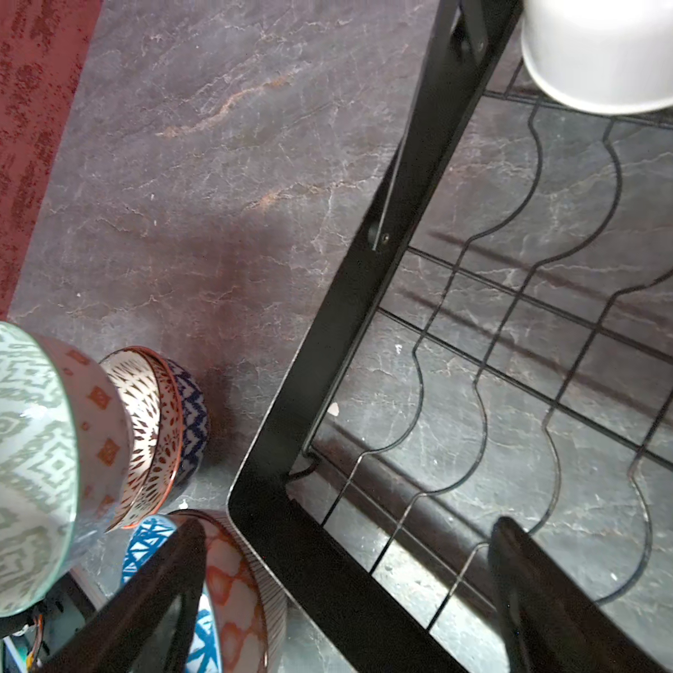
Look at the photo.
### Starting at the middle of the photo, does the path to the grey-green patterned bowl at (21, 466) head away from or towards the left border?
Towards

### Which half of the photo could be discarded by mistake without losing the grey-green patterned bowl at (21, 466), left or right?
Right

